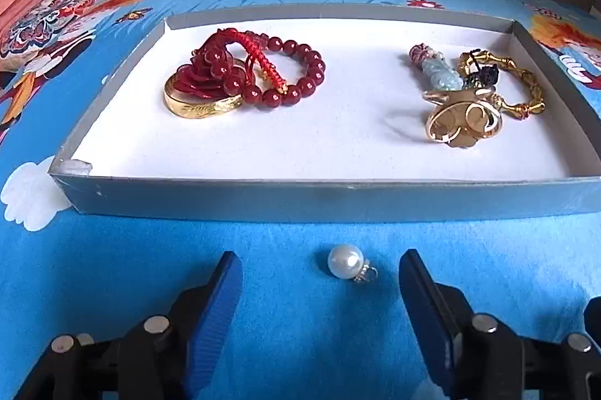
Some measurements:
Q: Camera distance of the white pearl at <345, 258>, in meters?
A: 0.124 meters
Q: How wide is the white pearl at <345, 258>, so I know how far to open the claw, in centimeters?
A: 1.4 centimeters
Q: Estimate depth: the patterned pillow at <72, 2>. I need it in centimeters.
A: 47.6 centimeters
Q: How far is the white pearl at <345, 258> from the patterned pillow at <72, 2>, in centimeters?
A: 71.8 centimeters
